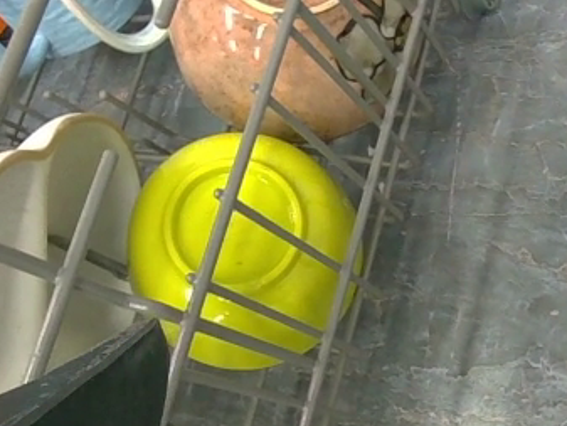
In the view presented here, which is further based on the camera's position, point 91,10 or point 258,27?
point 91,10

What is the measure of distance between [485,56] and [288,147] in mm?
145

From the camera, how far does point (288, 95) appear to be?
33.4cm

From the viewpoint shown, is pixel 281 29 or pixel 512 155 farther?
pixel 512 155

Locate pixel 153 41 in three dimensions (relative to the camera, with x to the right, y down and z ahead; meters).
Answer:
(-0.075, -0.102, 0.456)

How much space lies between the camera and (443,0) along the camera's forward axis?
42.4 centimetres

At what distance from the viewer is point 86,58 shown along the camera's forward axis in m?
0.605

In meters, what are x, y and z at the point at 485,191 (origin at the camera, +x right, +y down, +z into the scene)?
(0.106, -0.011, 0.372)

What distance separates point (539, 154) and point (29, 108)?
42.4 cm

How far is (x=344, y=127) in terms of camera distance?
13.87 inches

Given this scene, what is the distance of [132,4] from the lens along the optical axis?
0.483 meters

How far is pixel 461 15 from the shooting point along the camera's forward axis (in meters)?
0.419

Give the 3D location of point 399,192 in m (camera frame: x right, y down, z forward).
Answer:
(0.065, -0.011, 0.401)

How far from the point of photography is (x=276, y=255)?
29.9 cm

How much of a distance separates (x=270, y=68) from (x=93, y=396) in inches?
6.36

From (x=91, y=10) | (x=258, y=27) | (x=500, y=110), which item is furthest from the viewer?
(x=91, y=10)

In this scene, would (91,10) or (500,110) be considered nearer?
(500,110)

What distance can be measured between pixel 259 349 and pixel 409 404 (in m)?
0.125

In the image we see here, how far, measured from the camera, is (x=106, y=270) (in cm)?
38.0

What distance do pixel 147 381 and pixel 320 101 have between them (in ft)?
0.715

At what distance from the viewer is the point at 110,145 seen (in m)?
0.331

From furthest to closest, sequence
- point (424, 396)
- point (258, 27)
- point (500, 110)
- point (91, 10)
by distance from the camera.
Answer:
point (91, 10) > point (500, 110) > point (424, 396) > point (258, 27)

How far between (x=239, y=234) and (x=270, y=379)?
5.20 inches
